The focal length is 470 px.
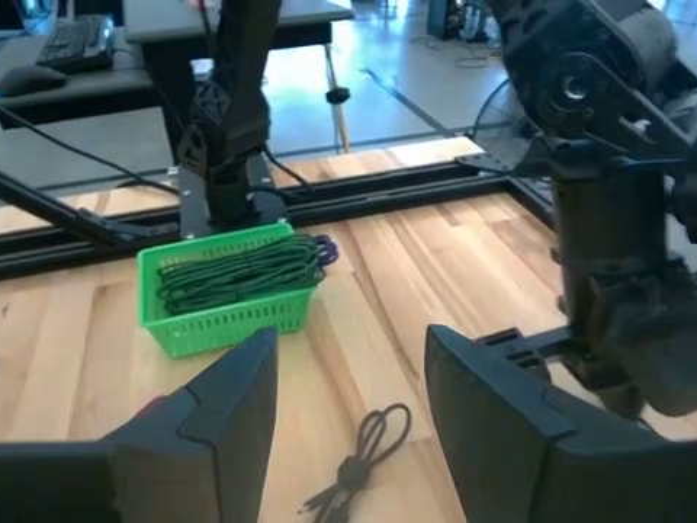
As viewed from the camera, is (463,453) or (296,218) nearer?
(463,453)

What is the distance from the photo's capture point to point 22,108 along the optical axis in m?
0.816

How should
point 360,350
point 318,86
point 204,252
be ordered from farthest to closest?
point 318,86 > point 204,252 > point 360,350

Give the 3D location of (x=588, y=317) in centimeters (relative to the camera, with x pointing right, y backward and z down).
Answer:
(14.3, -29.3, 3.4)

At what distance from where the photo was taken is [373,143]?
2.927 m

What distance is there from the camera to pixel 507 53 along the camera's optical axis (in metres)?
0.258

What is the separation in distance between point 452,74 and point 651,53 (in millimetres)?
4071

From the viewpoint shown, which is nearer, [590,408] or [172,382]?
[590,408]

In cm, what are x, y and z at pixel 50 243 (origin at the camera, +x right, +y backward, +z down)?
(-35.3, -53.0, -2.1)

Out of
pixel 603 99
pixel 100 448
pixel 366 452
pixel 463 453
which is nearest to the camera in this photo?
pixel 100 448

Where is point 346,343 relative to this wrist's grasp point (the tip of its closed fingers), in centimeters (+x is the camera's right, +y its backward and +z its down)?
(-0.5, -32.0, 5.5)

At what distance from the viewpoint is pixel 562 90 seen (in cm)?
24.2

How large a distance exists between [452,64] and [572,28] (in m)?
4.348

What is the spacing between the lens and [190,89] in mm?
922

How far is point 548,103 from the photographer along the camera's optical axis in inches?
9.75

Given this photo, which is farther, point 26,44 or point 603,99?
point 26,44

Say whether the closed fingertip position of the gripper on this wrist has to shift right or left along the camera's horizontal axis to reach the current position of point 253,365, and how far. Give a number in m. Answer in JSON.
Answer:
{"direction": "left", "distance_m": 0.018}

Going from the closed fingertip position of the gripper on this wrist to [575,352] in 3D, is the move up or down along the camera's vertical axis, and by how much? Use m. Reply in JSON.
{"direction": "down", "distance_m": 0.039}

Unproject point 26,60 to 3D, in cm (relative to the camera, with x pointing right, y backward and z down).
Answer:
(-67.4, -93.3, -42.2)

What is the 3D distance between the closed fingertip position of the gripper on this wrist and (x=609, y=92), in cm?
19.7

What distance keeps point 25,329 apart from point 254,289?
240 mm

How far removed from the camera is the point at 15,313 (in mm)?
455

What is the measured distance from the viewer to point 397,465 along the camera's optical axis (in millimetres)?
338

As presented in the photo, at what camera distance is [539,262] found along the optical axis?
1.732 feet

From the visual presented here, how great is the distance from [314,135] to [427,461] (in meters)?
2.755

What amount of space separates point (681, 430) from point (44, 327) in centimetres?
55.2

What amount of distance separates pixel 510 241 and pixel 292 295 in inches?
11.41
